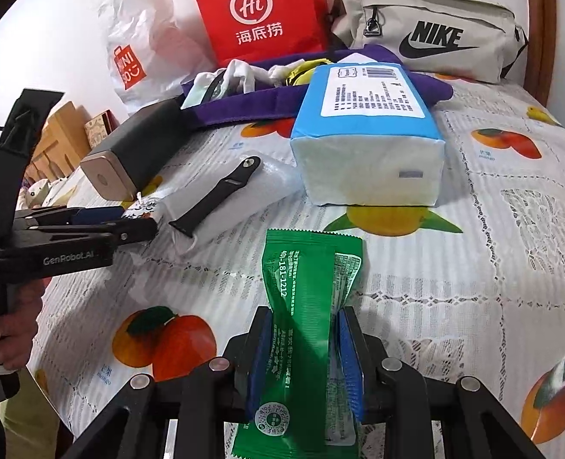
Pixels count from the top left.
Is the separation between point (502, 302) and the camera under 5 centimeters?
nope
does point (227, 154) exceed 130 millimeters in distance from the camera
yep
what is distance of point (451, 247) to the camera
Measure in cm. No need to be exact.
13 centimeters
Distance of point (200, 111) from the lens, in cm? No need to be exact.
30 centimeters
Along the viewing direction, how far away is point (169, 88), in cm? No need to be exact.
47 centimeters
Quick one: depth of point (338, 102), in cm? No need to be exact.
16 centimeters
